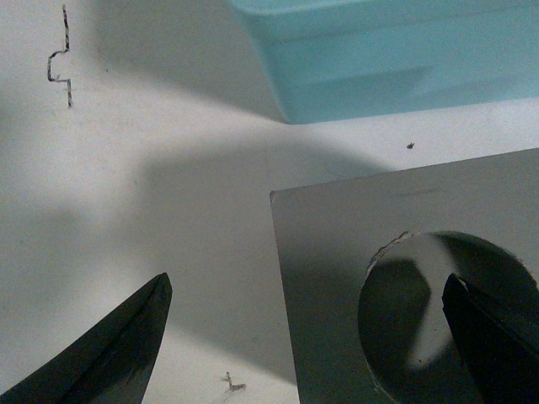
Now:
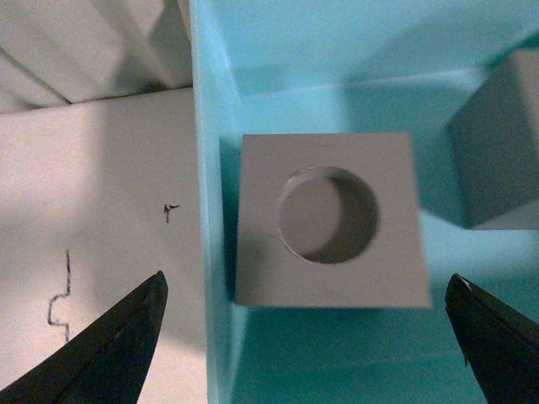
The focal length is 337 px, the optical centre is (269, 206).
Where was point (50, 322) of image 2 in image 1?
[50, 79]
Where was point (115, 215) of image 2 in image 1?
out of view
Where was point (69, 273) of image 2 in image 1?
[67, 28]
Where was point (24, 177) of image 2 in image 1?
out of view
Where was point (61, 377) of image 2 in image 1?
on the gripper
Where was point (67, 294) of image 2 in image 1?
[66, 50]
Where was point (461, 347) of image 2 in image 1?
on the gripper
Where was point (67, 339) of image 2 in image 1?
[70, 94]
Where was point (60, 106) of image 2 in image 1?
out of view
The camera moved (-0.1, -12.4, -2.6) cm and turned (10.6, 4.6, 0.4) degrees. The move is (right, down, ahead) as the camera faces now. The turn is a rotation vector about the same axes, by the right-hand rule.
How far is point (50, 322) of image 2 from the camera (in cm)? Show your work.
In image 1: (50, 79)
Lens distortion: small
Corrected for the turn = (50, 79) rotated by (-10.6, -4.6, -0.4) degrees = (21, 143)
Parallax in y = 143 - 322 = -179 px
Pixels from centre = 143 - 206 = -63 px
Depth = (focal length × move down - pixels from centre × move ahead) / parallax = (337 × (-12.4) - (-63) × (-2.6)) / (-179) = (-4178.8 - 163.8) / (-179) = -4342.6 / (-179) = 24.3 cm
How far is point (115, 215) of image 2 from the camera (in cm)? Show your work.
In image 1: out of view, so can't triangulate
Depth ≈ 26.2 cm
